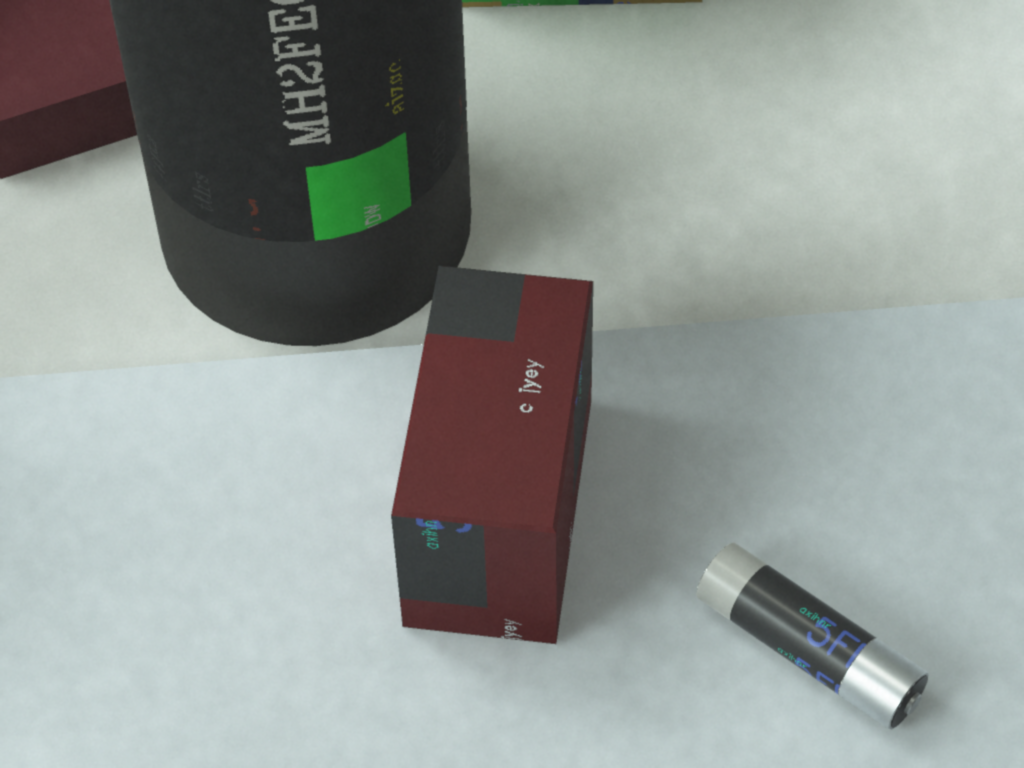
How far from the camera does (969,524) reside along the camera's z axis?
22.24 inches

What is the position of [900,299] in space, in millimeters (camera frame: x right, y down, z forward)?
(92, -20, 614)

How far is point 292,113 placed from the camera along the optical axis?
0.541 meters

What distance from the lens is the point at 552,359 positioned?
0.535 metres

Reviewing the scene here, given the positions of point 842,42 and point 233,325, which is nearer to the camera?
point 233,325

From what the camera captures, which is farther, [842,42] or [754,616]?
[842,42]

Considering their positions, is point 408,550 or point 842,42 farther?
point 842,42

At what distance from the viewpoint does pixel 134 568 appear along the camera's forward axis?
1.843 feet

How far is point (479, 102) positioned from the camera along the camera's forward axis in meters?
0.652

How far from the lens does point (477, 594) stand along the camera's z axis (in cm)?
53.6

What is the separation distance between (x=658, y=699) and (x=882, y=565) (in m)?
0.059

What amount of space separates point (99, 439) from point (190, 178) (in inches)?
2.47

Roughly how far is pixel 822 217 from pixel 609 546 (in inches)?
4.49

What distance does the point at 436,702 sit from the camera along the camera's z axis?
542 mm

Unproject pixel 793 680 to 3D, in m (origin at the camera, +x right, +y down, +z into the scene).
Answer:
(0.059, 0.062, 0.544)

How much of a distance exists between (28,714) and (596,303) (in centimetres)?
16.7

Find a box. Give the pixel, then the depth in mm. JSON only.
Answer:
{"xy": [494, 455], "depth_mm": 521}

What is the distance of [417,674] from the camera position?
54.6cm
